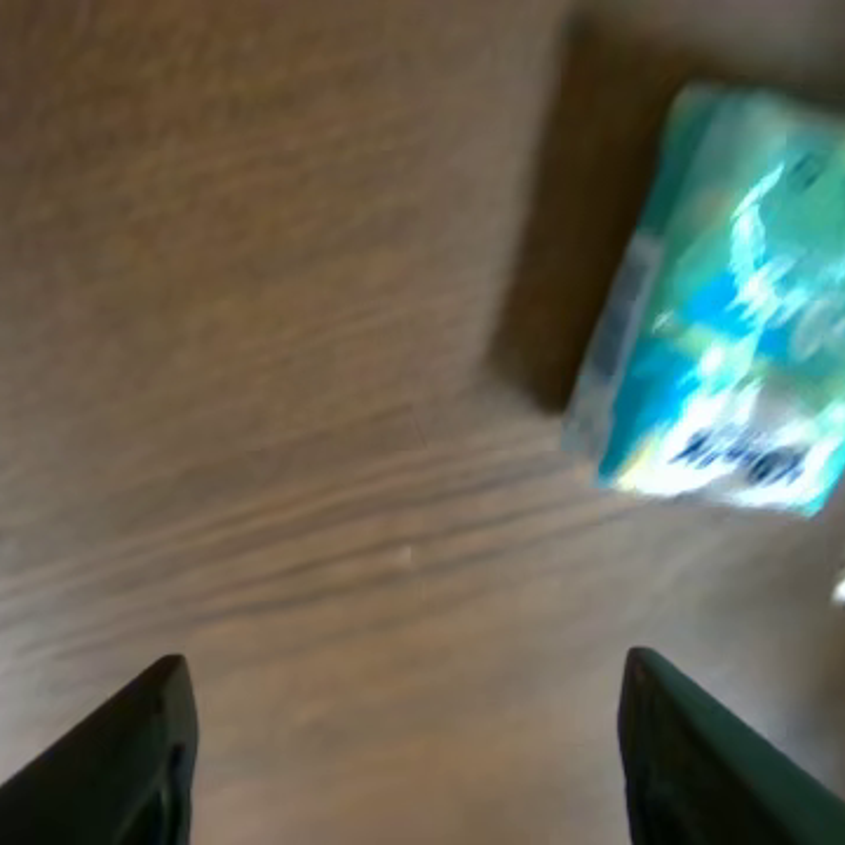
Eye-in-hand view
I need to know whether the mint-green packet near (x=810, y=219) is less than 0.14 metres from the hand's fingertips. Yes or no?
yes

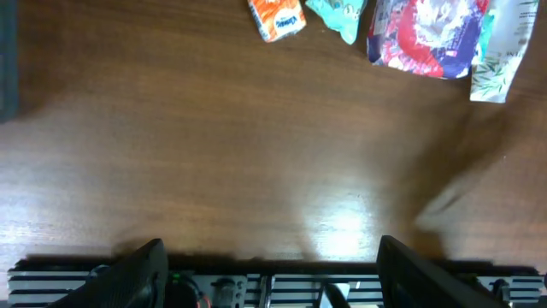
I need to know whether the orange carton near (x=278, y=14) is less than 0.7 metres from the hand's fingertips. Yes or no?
yes

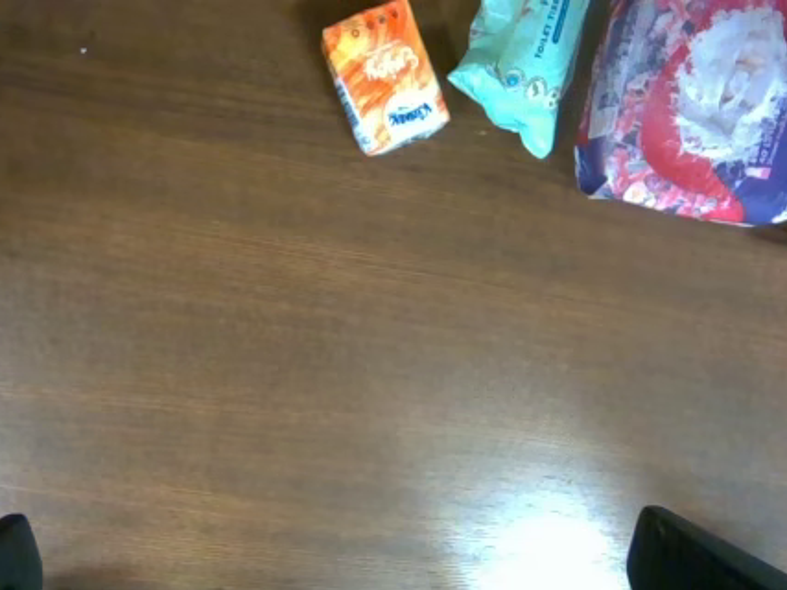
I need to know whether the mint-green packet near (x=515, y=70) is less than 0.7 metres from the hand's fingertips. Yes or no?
yes

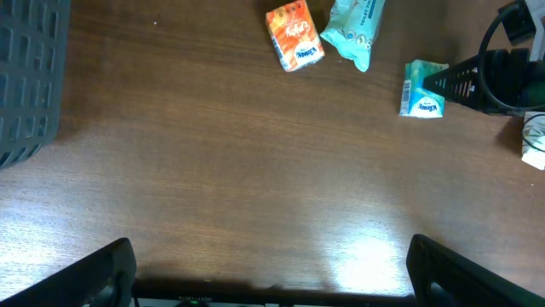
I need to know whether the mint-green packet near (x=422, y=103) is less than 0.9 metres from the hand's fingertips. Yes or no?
yes

